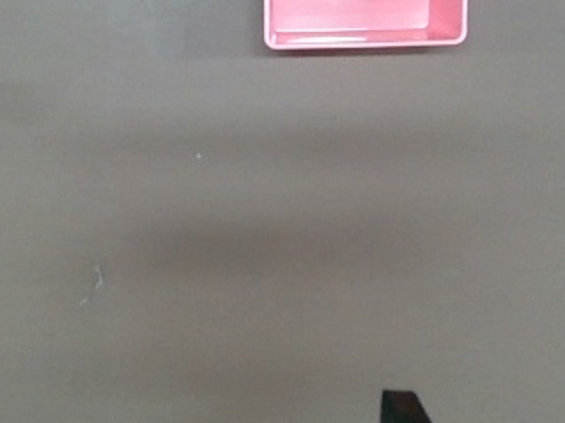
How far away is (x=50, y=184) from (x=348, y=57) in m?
0.27

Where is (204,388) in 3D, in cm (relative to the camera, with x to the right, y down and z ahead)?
(-7.2, 16.0, 63.4)

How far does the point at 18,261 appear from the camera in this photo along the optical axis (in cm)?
59.1

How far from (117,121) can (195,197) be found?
0.09 metres

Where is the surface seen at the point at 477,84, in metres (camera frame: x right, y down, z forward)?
(0.160, -0.106, 0.573)

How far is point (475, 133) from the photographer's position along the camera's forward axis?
0.58 metres

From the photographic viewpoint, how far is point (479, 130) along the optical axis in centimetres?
58.4

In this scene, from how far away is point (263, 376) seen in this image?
633 millimetres

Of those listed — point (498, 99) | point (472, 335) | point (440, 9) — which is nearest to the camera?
point (440, 9)

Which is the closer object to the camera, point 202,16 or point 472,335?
point 202,16

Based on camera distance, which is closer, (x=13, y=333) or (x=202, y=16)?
(x=202, y=16)

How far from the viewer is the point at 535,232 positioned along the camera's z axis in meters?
0.61

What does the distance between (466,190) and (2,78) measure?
1.320ft

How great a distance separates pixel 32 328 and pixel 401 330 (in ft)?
1.08

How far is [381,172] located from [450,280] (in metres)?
0.12

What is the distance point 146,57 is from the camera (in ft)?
1.80

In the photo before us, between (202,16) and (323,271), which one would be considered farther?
(323,271)

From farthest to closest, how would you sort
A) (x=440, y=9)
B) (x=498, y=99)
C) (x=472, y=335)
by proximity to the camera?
(x=472, y=335)
(x=498, y=99)
(x=440, y=9)

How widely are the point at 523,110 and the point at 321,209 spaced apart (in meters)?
0.19

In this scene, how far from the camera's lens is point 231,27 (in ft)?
1.80

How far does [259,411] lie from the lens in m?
0.64

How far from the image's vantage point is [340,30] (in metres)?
0.55

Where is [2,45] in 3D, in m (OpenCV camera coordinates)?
(-0.230, -0.137, 0.540)
